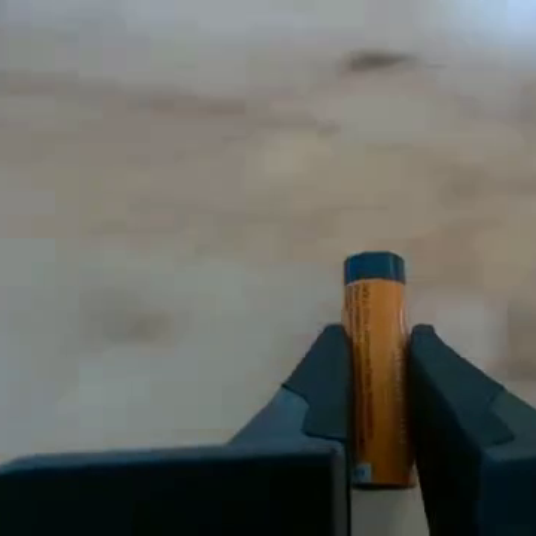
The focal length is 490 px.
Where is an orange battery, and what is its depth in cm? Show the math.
Position in the image: (375, 322)
Opposite edges: (372, 252), (383, 487)
Apparent size = √((383 - 372)² + (487 - 252)²) = 235 px
Actual size ≈ 4.6 cm
Depth = focal length × actual size / apparent size = 490 × 4.6 / 235 = 9.6 cm
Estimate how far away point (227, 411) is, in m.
0.118
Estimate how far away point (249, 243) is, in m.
0.130
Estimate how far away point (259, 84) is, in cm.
14.5
